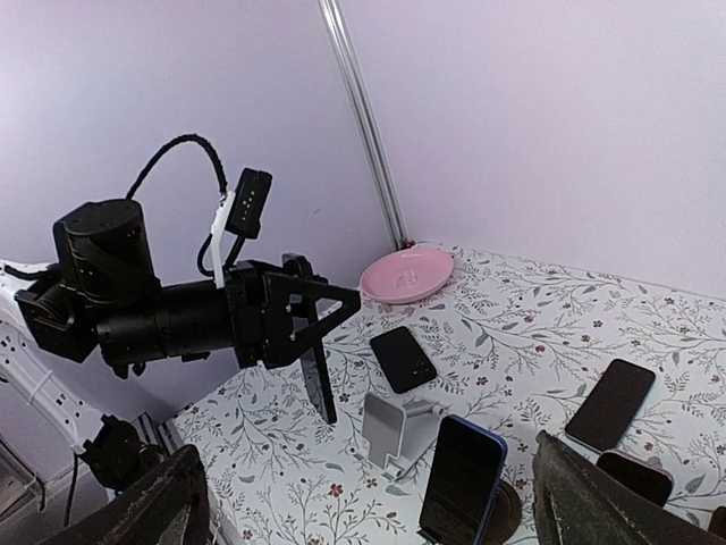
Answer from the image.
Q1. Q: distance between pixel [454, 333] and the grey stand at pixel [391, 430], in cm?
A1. Going straight from pixel [454, 333] to the grey stand at pixel [391, 430] covers 25.9 centimeters.

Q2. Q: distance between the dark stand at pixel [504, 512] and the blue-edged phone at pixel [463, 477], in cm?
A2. Going straight from the dark stand at pixel [504, 512] to the blue-edged phone at pixel [463, 477] covers 9.2 centimeters.

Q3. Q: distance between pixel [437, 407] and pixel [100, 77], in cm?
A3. Going straight from pixel [437, 407] to pixel [100, 77] covers 74.1 centimeters.

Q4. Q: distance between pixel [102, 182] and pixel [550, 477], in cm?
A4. Going straight from pixel [102, 182] to pixel [550, 477] covers 70.6 centimeters.

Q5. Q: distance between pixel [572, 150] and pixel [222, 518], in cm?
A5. Going straight from pixel [572, 150] to pixel [222, 518] covers 76.7 centimeters.

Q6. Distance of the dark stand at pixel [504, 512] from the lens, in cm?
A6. From the viewpoint of this photo, the dark stand at pixel [504, 512] is 33.1 centimeters away.

